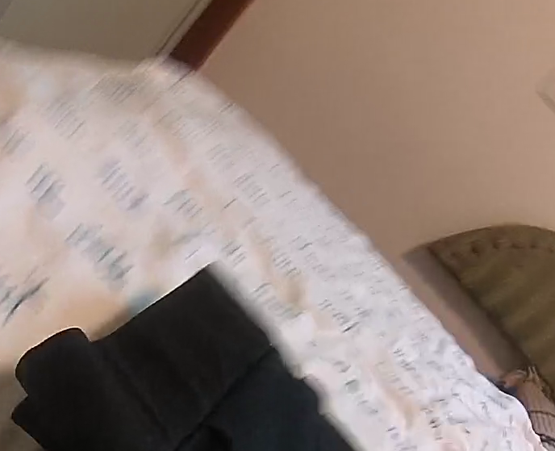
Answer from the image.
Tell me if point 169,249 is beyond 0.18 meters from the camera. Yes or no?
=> yes
